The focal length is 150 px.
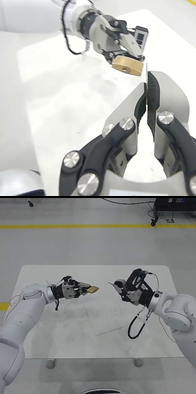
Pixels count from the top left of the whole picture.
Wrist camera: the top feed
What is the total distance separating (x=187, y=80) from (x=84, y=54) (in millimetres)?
380

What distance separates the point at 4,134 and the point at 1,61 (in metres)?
0.871

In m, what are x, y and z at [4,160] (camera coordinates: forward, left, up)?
(1.226, 0.636, -0.426)

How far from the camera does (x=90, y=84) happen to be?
1.657 ft

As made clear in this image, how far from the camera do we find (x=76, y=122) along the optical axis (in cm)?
45.2

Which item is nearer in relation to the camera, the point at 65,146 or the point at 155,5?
the point at 65,146

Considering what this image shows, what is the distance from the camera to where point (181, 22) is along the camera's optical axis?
65.31 inches

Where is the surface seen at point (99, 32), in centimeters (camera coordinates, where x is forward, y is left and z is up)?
(31.4, -0.2, 13.8)

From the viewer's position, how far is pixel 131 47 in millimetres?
284

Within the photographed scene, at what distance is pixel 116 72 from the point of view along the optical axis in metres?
0.506

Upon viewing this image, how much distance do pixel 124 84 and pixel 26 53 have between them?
0.418m

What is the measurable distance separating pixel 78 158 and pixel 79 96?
414 mm

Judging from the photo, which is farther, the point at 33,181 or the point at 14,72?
the point at 14,72

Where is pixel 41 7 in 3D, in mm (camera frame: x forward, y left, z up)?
(359, 129, 207)

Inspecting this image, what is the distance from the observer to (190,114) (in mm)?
375

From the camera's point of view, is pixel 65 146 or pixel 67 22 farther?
pixel 65 146

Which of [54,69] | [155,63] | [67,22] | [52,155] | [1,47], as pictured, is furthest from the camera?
[1,47]

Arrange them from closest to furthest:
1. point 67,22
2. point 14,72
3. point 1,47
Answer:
point 67,22 → point 14,72 → point 1,47

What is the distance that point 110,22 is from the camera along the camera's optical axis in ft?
0.962

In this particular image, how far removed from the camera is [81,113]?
46.1 cm

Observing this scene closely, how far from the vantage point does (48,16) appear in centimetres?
36.9

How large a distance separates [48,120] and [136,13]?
0.582 m

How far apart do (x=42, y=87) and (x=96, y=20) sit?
0.315 meters
